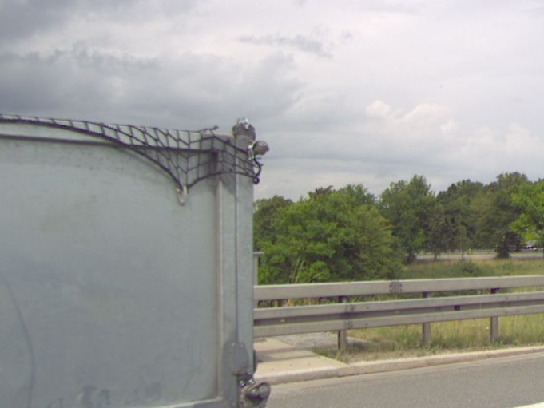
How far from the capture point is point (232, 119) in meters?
2.45

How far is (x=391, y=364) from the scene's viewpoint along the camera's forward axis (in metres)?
9.10

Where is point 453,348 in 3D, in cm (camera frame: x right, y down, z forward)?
(236, 183, 1014)

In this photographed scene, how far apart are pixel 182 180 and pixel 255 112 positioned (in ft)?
1.01

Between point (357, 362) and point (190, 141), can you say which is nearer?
point (190, 141)

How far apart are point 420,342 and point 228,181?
27.4ft

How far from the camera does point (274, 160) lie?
8.25 feet

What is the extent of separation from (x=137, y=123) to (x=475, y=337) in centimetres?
939

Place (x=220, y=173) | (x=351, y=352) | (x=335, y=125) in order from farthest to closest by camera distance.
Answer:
(x=351, y=352) → (x=335, y=125) → (x=220, y=173)

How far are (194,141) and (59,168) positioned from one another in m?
0.38

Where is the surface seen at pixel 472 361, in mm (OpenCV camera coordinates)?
(2433, 1857, 9385)

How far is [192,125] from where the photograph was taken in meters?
2.47

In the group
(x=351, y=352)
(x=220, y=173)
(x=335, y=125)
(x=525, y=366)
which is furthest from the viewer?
(x=351, y=352)

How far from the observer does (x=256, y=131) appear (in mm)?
2533

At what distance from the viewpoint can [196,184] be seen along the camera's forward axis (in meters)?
2.40

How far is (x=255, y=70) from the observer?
2.50 m

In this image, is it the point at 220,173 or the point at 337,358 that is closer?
the point at 220,173

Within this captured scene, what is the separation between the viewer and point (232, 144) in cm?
243

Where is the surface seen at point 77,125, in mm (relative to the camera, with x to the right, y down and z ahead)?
(-486, -192, 2220)

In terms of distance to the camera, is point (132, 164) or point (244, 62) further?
point (244, 62)

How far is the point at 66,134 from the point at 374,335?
29.0 ft

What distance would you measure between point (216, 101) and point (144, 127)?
0.74 feet

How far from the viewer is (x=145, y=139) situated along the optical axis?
7.64 ft
